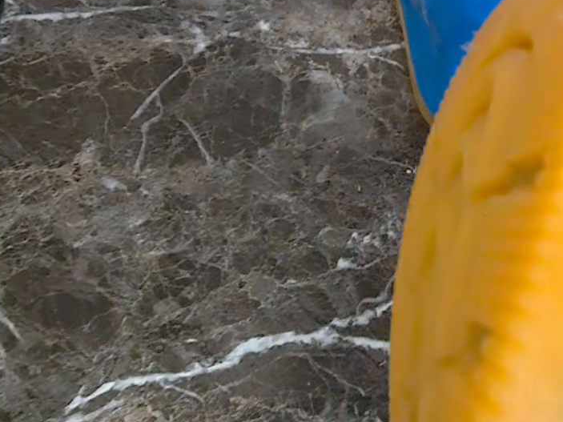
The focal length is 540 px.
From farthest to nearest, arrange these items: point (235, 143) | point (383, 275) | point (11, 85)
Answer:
point (11, 85), point (235, 143), point (383, 275)

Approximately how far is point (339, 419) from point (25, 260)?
0.204 m

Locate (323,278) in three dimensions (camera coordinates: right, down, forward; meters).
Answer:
(0.028, 0.037, 0.336)

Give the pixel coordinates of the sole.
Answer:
(527, 263)

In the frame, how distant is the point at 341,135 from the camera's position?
0.351 metres

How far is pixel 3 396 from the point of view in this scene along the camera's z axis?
364 mm

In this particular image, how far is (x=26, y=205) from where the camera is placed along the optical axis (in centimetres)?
38.6

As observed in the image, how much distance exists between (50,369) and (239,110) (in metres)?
0.172

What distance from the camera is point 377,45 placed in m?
0.358

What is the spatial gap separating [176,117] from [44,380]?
0.156m

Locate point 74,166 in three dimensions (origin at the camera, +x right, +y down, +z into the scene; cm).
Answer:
(-11.9, -2.8, 38.5)

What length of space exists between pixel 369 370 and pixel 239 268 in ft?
0.315

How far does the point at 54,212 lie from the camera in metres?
0.381

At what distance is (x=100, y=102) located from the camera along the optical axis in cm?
39.1

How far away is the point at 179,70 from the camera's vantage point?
0.385 m

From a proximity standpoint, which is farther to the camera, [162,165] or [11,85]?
[11,85]

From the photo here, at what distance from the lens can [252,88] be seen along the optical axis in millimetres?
371

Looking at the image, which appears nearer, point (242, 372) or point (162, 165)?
point (242, 372)
